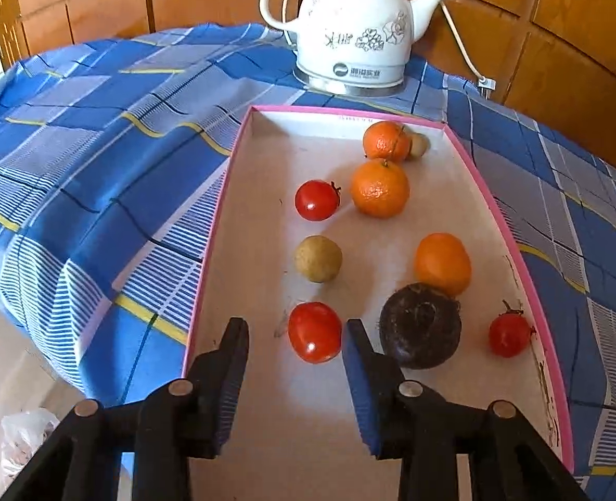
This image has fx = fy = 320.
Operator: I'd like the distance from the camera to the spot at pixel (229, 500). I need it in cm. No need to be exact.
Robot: Around 11 cm.
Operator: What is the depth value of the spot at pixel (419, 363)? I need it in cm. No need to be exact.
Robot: Around 14 cm.
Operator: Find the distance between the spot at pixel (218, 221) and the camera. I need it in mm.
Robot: Around 177 mm.
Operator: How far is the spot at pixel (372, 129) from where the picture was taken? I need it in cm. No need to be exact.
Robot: Around 24 cm.
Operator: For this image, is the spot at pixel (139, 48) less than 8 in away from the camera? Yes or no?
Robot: No.
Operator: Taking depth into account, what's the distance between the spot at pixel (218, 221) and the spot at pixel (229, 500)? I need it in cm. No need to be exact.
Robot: Around 15 cm.
